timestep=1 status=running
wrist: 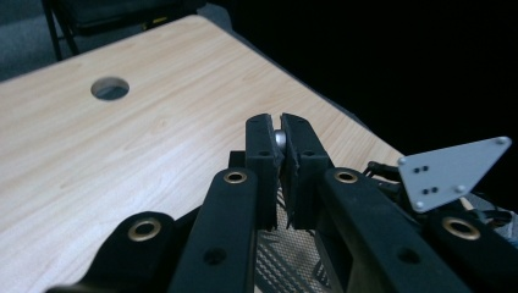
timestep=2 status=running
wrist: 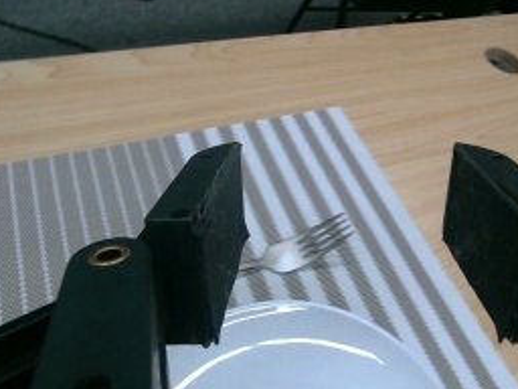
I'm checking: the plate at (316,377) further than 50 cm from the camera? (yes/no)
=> no
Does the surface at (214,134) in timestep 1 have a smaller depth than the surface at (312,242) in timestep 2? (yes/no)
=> no
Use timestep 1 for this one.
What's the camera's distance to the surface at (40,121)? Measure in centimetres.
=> about 32.5 cm
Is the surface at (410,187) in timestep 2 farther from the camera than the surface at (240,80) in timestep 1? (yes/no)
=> no
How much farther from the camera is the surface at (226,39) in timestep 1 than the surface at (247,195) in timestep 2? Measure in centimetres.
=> 17.0 cm
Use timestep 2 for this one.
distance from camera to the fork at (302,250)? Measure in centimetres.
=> about 30.9 cm
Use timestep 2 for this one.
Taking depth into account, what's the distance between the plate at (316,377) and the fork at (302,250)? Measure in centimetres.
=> about 8.7 cm
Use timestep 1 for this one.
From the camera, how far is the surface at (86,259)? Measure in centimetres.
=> about 25.1 cm
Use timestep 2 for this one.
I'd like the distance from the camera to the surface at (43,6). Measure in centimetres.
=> about 153.6 cm
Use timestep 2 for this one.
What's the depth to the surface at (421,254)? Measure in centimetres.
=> about 31.6 cm
